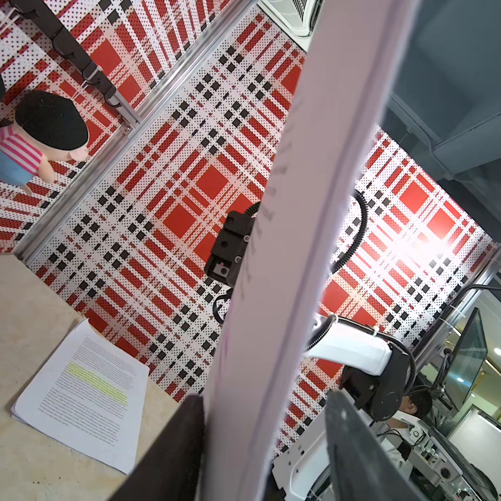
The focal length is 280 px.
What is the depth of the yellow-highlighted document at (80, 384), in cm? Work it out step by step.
Physical size ~ 21.2 cm
Edges: (44, 365), (140, 417)
Size in pixels = sqrt((140 - 44)**2 + (417 - 365)**2) = 109 px
Depth = focal length * physical size / size in pixels = 280 * 21.2 / 109 = 54.5 cm
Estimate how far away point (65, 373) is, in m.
0.546
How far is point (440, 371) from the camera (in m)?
0.662
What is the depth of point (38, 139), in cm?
48.6
